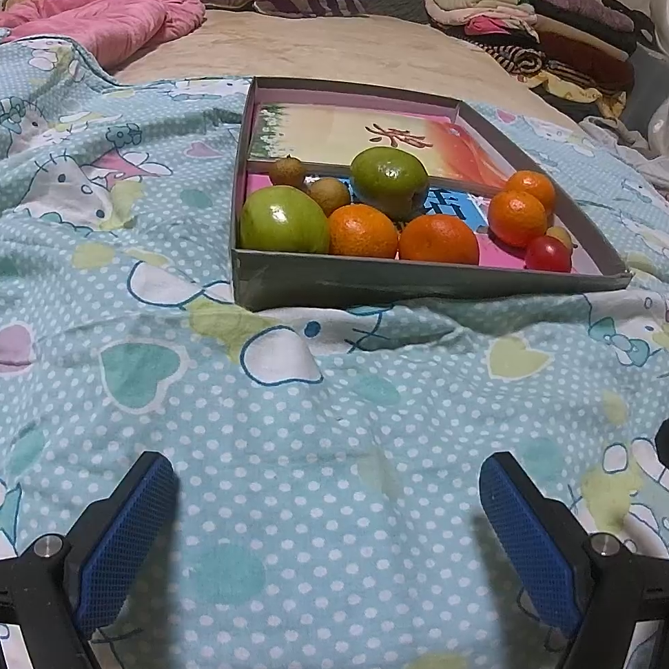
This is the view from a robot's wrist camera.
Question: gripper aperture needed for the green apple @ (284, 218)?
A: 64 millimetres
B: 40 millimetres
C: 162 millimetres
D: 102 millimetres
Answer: B

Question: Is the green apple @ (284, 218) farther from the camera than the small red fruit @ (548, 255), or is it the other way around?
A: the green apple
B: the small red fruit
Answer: B

